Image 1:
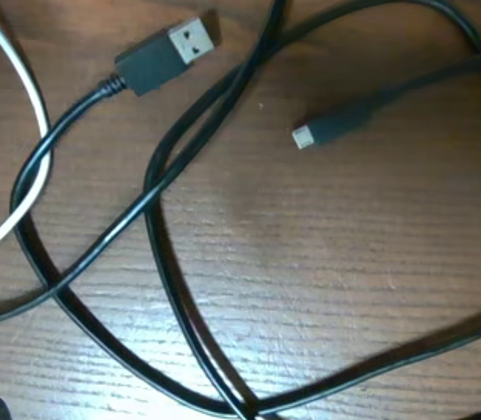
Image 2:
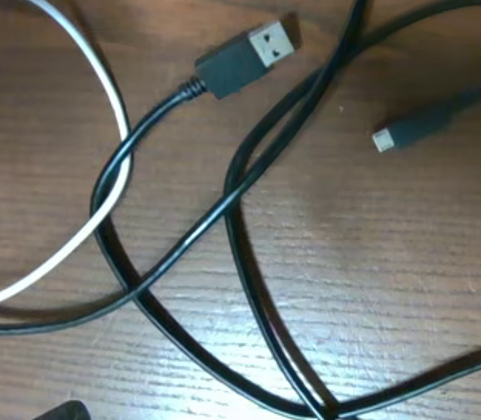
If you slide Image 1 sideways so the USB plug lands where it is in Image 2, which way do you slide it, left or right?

right

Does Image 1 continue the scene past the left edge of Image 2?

no

